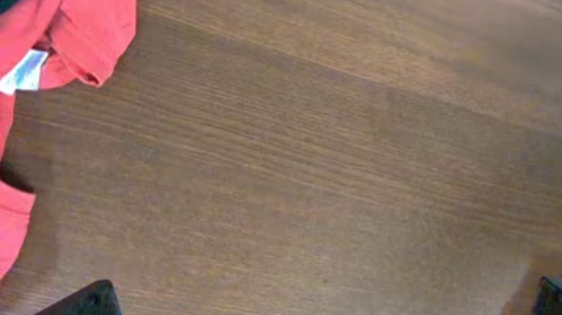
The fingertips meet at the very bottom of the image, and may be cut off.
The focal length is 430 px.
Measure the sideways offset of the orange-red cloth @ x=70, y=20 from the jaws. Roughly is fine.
About 180 millimetres to the left.
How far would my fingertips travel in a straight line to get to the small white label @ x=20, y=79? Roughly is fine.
My estimate: 315 millimetres.
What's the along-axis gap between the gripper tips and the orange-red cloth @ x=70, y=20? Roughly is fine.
233 millimetres forward.
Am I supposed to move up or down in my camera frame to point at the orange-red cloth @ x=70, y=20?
Go up.
